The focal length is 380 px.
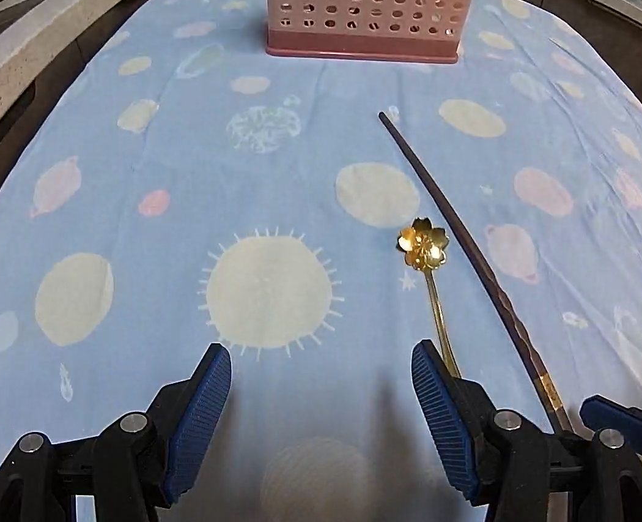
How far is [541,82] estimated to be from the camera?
0.31 metres

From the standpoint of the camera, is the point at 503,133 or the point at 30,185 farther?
the point at 503,133

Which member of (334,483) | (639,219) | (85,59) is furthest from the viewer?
(85,59)

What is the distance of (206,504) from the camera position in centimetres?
12.6

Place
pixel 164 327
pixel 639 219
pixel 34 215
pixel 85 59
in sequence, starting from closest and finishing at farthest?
pixel 164 327 < pixel 34 215 < pixel 639 219 < pixel 85 59

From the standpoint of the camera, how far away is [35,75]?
0.26 meters

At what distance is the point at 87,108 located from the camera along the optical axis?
252 mm

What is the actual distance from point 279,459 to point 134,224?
14.7cm

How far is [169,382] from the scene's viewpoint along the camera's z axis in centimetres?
15.3

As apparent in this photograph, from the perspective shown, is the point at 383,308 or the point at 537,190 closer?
the point at 383,308

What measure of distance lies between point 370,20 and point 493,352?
0.27 m

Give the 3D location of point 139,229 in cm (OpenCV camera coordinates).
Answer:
(-10.2, -1.7, 19.4)

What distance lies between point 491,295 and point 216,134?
0.643 ft

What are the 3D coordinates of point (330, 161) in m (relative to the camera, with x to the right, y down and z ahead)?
(0.006, -0.061, 0.225)

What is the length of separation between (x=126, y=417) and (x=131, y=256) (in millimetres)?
128

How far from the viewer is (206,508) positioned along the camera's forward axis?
0.411ft

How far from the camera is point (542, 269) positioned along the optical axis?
192mm

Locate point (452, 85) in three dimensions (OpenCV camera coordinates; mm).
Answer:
(114, -151, 286)

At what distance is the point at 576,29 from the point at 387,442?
1.06 metres

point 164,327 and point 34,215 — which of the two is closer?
point 164,327

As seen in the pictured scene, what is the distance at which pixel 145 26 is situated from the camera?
0.34 m

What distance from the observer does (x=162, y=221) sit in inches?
7.75

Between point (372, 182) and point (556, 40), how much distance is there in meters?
0.44
